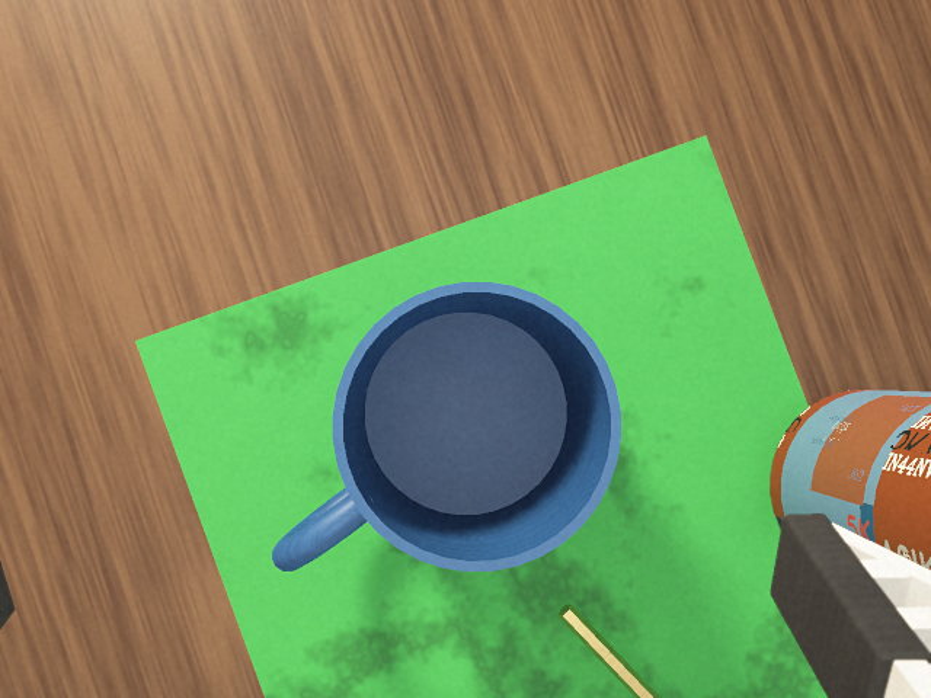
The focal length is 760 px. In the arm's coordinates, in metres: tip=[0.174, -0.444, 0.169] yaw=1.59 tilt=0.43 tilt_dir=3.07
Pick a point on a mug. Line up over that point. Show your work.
Mug: at (467, 432)
Spot straight below the gripper: (416, 442)
Offset right in the picture ≈ 0.020 m
Offset up in the picture ≈ 0.003 m
Picture right, in the arm's axes = (cos(yaw), sin(yaw)) = (cos(1.59), sin(1.59)) = (-0.019, 1.000)
Picture up, in the arm's axes = (-sin(yaw), cos(yaw)) = (-1.000, -0.019)
Move = offset right × picture right + offset up × picture up = 0.020 × (-0.019, 1.000) + 0.003 × (-1.000, -0.019) = (-0.003, 0.020) m
Goal = tip + move = (0.174, -0.444) + (-0.003, 0.020) = (0.171, -0.424) m
Distance to move = √((-0.003)² + 0.020²) = 0.02022 m
Already lined up (within 0.02 m)? 0.02022 ≥ 0.02, so no
